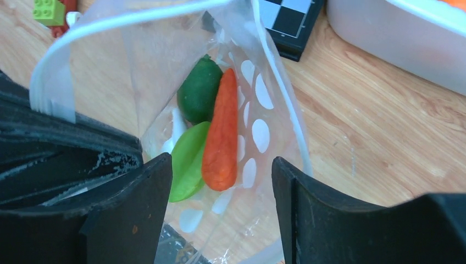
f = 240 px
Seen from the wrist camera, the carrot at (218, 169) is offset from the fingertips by 6 millimeters to the left.
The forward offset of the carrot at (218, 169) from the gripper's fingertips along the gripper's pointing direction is 41 millimeters.
